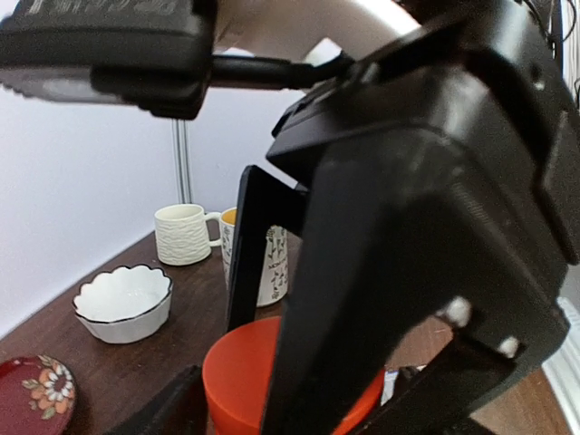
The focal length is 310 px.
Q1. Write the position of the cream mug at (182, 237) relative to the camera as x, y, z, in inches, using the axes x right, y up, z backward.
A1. (-7.6, -0.7, -19.0)

